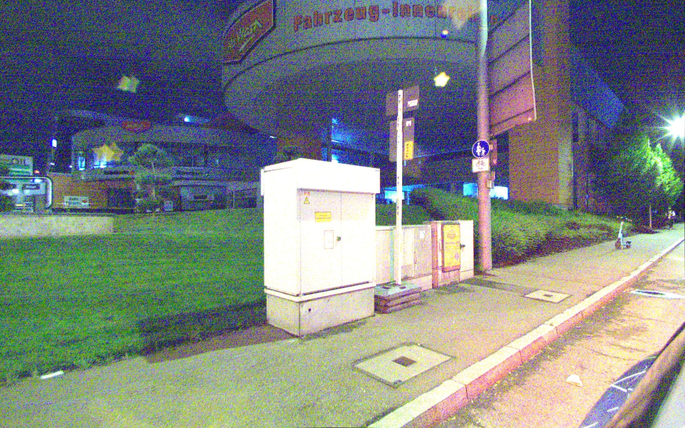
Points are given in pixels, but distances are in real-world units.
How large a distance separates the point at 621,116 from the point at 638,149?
124 inches

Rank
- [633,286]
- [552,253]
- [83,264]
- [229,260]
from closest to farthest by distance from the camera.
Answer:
[83,264] → [229,260] → [633,286] → [552,253]

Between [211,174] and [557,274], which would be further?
[211,174]

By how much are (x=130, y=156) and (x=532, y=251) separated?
13.6 m

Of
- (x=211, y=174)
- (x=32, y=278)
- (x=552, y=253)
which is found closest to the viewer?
(x=32, y=278)

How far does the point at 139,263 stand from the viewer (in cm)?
560

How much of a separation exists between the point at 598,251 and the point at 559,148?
14.2 meters

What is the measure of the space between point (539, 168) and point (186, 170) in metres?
42.0

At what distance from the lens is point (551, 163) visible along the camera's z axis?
2418 centimetres

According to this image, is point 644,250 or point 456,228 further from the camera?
point 644,250

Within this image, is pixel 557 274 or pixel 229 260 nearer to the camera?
pixel 229 260

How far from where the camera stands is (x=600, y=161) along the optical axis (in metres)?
30.6

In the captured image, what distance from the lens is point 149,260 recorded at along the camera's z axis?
5.79 meters

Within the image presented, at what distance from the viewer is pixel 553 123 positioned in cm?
2411

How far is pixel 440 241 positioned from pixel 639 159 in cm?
3141

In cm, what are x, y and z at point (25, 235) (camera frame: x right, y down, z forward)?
(-547, 43, 620)

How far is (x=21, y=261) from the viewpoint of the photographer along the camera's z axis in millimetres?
4928

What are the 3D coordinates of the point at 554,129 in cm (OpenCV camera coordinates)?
(1471, -529, 2409)

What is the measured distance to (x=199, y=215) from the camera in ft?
38.9

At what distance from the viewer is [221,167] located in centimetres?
5068

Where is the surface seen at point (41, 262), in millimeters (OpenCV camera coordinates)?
(-4187, 719, 5009)

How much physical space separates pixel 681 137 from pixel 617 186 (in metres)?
40.4

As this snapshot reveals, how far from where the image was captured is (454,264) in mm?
6845
